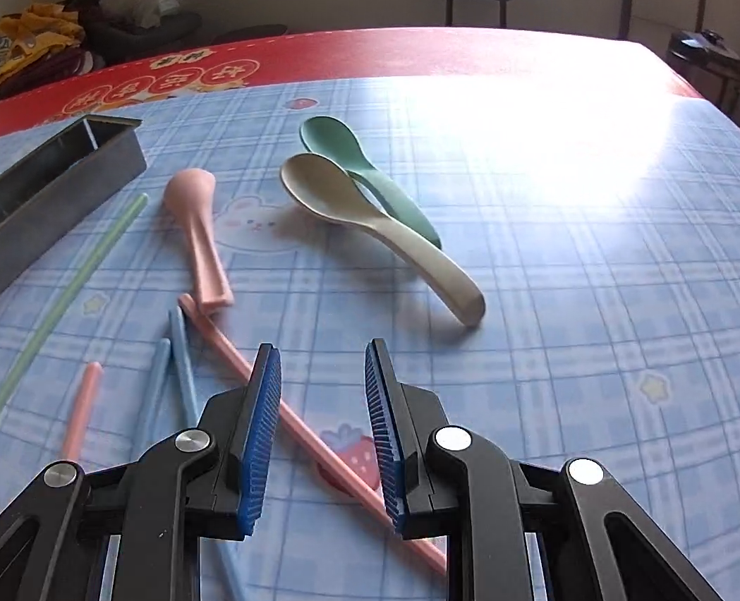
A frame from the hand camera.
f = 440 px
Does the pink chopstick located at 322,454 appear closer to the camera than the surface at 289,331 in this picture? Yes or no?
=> yes
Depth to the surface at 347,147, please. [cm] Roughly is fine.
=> 28 centimetres.
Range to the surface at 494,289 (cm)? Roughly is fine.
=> That's 21 centimetres.
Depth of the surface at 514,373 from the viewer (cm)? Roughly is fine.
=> 18 centimetres.
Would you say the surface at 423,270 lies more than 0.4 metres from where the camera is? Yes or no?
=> no
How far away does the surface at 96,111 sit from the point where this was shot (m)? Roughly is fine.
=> Depth: 0.41 metres.
